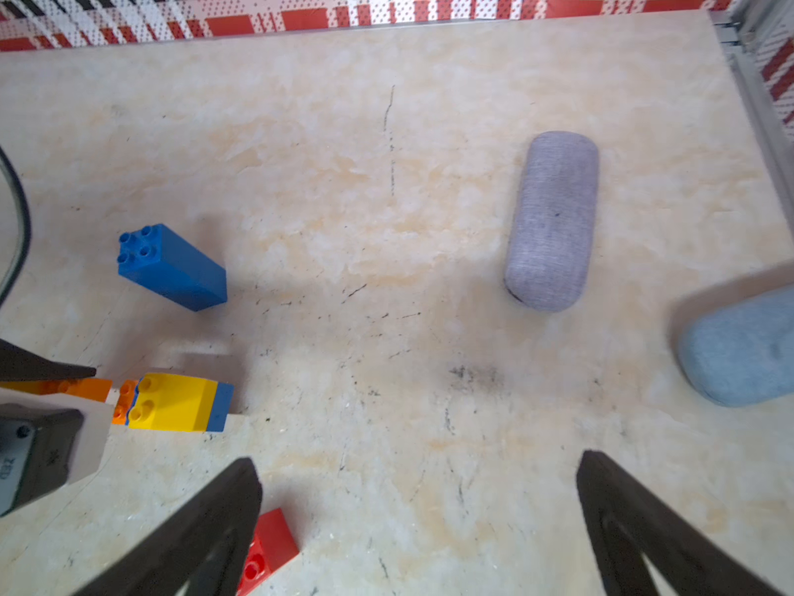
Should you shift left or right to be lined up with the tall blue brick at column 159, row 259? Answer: Left
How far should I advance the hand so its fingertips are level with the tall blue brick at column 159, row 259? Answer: 16.3cm
